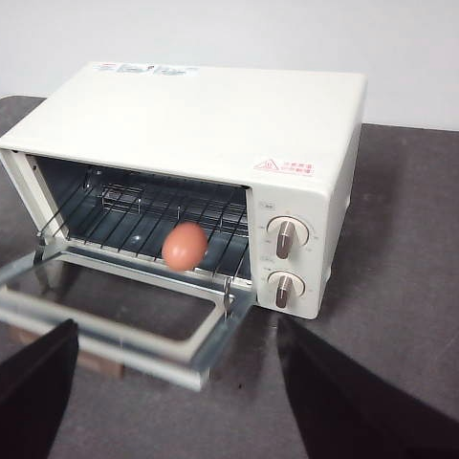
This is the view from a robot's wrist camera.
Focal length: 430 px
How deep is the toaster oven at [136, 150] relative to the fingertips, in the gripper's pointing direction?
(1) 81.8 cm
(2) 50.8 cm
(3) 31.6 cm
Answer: 3
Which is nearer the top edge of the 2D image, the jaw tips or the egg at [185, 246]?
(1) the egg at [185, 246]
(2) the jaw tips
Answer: 1
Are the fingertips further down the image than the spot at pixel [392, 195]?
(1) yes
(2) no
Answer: 1
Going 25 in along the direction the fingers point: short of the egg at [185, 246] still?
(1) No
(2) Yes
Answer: 1
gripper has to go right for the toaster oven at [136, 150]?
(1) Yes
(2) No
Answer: 2
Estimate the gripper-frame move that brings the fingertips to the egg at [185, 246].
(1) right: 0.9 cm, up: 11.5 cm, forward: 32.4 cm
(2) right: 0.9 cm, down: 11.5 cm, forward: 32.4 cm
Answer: 2
